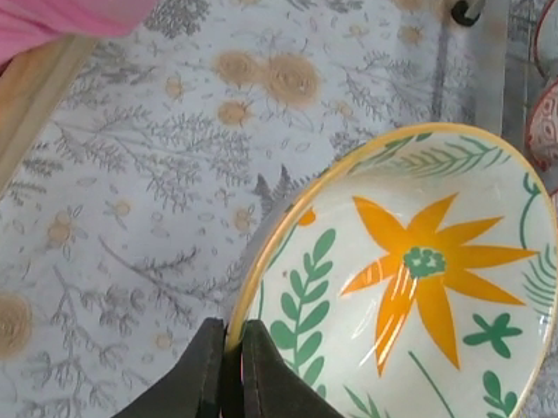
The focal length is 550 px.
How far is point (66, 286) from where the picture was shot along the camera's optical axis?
31.8cm

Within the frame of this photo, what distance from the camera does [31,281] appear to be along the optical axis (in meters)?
0.314

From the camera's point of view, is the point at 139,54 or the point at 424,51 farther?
the point at 424,51

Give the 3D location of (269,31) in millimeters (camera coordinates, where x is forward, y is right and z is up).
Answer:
(433, -8, 135)

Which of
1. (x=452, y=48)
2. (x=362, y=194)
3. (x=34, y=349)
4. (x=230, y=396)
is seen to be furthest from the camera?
(x=452, y=48)

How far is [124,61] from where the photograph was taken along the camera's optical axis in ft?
1.279

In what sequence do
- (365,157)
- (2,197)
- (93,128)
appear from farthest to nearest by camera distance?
(93,128), (2,197), (365,157)

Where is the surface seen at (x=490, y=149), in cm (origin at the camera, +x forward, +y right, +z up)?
(16.5, 6.1, 1.7)

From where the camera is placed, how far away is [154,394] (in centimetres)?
9.0

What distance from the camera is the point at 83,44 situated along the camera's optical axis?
1.189 feet

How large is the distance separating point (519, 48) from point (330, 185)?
34.8 centimetres

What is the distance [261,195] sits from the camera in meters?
0.375

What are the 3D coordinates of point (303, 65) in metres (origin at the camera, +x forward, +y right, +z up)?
(0.428, 0.018, 0.108)

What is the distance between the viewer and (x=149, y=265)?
0.336 meters

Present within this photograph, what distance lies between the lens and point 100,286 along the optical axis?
0.323 m

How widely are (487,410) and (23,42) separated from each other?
302 millimetres

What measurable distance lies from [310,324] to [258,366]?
80mm

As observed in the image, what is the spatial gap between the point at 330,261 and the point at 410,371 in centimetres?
5.1

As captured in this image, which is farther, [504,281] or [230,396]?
[504,281]

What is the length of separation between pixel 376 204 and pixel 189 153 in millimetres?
214

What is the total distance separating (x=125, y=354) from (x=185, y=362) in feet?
0.733

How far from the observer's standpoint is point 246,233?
36.2 centimetres

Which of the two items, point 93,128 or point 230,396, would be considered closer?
point 230,396
